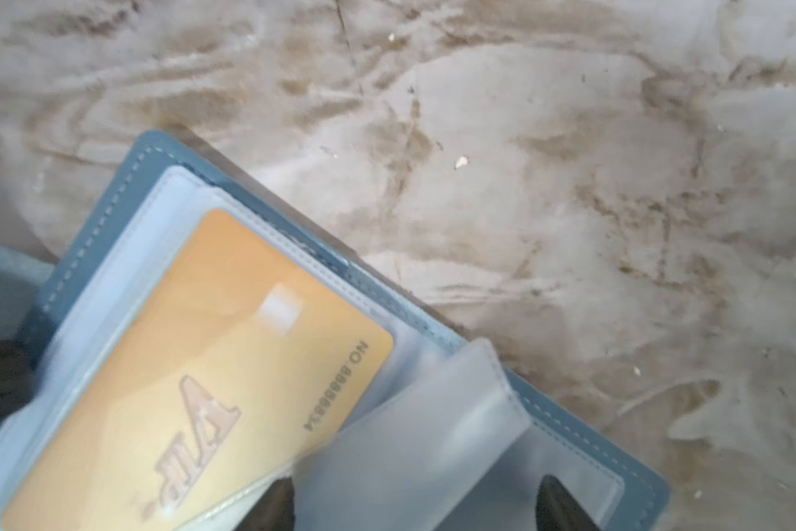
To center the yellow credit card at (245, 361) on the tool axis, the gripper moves 43 millimeters to the left and 26 millimeters up.
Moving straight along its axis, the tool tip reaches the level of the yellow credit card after 15 millimeters.
